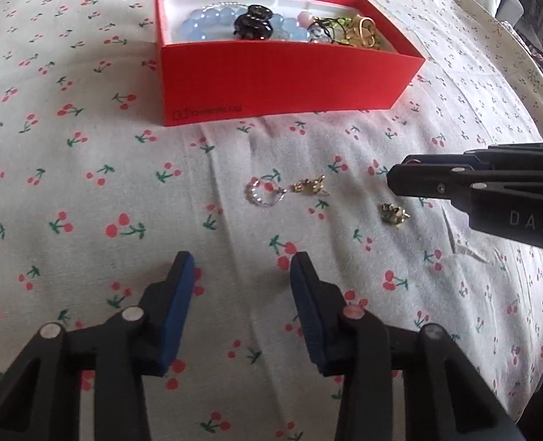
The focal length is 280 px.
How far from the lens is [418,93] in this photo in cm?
22.0

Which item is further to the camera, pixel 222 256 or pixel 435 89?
pixel 435 89

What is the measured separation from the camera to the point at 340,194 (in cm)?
16.0

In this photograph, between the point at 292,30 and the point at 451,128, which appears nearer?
the point at 292,30

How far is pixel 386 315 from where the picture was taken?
0.433 feet

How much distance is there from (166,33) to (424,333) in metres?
0.177

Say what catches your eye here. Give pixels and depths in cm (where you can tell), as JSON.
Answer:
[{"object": "small beaded ring", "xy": [262, 191]}, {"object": "gold earring", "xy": [310, 186], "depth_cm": 15.7}, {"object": "red box", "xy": [285, 84], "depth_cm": 14.6}, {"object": "gold brooch", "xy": [394, 215], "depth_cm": 16.2}]

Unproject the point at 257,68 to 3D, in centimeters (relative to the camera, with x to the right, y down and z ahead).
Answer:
(-0.6, -7.6, 12.8)

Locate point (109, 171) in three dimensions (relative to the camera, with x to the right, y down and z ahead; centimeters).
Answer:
(-8.1, -2.3, 12.4)

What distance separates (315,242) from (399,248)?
0.177ft

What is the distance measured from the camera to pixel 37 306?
0.305 ft

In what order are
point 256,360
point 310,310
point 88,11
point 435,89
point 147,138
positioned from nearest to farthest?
1. point 310,310
2. point 256,360
3. point 147,138
4. point 88,11
5. point 435,89

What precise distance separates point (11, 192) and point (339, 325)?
16.6 centimetres

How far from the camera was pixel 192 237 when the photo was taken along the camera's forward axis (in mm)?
127

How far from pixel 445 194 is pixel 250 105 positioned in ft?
0.389

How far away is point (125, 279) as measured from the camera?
0.367 feet

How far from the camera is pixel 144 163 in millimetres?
131

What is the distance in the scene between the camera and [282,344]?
0.383ft
